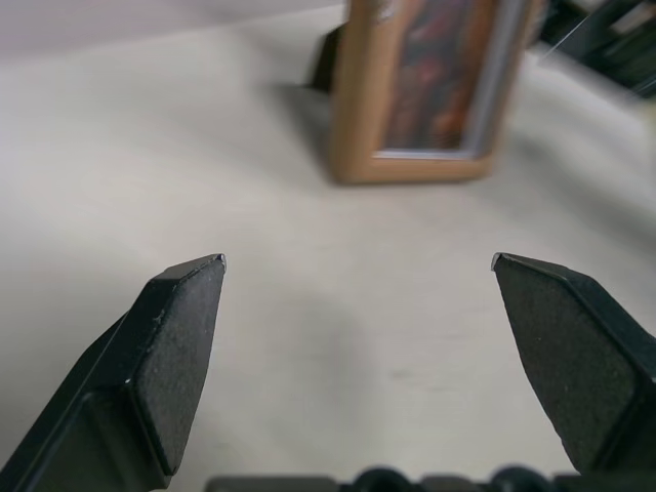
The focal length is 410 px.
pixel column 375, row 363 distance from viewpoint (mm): 144
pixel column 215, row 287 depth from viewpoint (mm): 99
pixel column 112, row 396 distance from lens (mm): 58
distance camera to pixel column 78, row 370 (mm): 61
